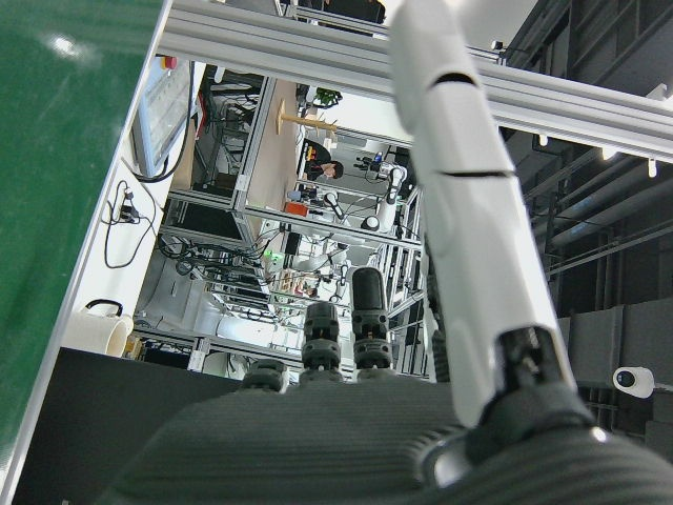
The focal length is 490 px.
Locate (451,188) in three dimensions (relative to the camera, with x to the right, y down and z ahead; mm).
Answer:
(21, -12, 91)

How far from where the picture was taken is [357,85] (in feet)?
1.782

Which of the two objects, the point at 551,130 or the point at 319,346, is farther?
the point at 551,130

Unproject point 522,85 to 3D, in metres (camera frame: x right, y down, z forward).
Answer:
(0.208, -0.192, 0.550)

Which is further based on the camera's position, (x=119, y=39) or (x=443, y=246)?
(x=119, y=39)

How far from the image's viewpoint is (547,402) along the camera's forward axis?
7.3 centimetres

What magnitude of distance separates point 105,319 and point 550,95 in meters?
0.762

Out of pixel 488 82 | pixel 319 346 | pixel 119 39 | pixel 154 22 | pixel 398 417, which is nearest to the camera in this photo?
pixel 398 417

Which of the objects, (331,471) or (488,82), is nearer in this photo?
(331,471)

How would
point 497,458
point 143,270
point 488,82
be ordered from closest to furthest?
point 497,458 → point 488,82 → point 143,270

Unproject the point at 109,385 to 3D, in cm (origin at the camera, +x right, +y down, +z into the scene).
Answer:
(-28.3, 16.1, 60.4)

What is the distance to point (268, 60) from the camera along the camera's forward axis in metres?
0.539

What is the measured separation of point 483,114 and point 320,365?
14.3 cm

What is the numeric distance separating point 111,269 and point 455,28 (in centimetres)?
101.7

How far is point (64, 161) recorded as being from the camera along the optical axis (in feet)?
0.768

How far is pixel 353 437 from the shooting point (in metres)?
0.087

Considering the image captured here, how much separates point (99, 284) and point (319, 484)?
0.990m

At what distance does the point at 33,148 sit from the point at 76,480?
525mm

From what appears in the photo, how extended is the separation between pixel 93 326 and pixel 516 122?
720mm

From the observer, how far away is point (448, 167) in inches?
3.59

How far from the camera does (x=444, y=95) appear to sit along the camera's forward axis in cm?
9.7

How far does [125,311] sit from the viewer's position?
1.114m

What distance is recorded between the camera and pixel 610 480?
0.216 ft
